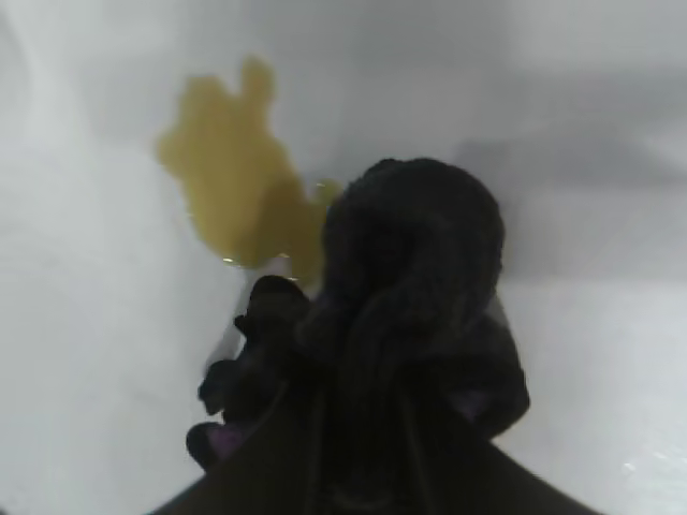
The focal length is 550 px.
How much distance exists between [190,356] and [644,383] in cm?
14.8

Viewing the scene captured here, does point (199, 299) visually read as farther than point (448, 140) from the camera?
Yes

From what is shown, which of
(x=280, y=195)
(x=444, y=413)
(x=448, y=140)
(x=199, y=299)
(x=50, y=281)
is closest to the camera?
(x=444, y=413)

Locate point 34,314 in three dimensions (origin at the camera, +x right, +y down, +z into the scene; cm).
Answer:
(-13.3, 3.0, 23.7)

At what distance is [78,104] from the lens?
7.30 inches

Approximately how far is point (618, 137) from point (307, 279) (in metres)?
0.093

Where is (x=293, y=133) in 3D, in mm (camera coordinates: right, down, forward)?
(-15, -32, 156)

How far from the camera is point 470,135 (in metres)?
0.136

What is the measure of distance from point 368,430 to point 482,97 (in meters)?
0.081

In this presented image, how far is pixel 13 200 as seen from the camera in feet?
0.712

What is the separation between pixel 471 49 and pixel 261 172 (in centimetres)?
6.9

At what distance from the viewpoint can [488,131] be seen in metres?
0.134

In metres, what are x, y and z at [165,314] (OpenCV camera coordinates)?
(-0.067, 0.026, 0.203)

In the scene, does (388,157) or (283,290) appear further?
(283,290)

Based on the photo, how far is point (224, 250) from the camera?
0.181 metres

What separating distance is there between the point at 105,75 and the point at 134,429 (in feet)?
0.475

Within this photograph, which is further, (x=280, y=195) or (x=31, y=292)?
(x=31, y=292)

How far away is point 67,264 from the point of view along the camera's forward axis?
0.217 meters

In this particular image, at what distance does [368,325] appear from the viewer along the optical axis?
0.102 meters

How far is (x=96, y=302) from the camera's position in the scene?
217mm

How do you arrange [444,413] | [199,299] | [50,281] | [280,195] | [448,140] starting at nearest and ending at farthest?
1. [444,413]
2. [448,140]
3. [280,195]
4. [199,299]
5. [50,281]

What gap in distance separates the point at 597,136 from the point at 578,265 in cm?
3.1

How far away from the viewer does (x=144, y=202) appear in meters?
0.188
